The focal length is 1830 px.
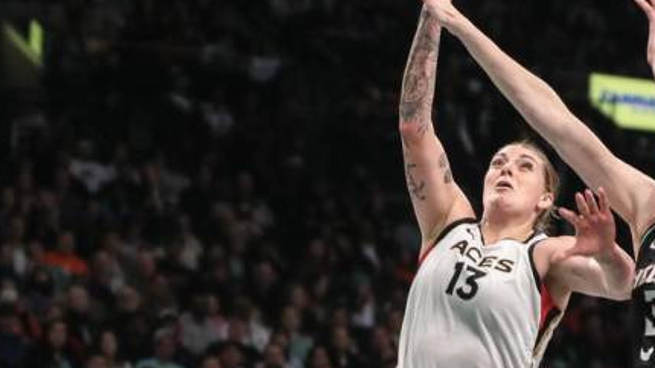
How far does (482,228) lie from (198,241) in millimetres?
12597

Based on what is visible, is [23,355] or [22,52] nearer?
[23,355]

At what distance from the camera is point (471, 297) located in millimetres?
7088

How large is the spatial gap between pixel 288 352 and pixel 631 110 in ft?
32.6

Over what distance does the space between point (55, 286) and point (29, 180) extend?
6.08 ft

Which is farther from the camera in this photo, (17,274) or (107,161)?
(107,161)

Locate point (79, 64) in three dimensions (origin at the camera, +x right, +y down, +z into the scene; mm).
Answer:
(-2959, -1429, 22013)

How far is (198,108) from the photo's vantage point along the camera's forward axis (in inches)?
880

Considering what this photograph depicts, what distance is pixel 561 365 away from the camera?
1953 cm

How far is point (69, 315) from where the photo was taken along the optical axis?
16351 millimetres

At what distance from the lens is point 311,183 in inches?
859

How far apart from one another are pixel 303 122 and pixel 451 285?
1560 centimetres

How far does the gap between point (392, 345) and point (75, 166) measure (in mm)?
4610

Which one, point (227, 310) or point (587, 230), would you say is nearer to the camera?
point (587, 230)

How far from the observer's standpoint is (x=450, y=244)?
7342mm

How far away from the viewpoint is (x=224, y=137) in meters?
22.1

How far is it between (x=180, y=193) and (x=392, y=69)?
15.6 ft

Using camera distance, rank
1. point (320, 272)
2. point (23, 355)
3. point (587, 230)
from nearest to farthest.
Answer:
point (587, 230)
point (23, 355)
point (320, 272)

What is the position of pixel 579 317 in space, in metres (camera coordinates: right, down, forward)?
(2.92, 1.54, 21.00)

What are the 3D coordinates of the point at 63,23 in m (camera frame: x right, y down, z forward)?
(-3.23, -1.96, 22.52)

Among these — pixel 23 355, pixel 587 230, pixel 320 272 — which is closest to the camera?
pixel 587 230

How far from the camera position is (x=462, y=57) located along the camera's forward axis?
82.4ft

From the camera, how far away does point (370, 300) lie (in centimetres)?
1902
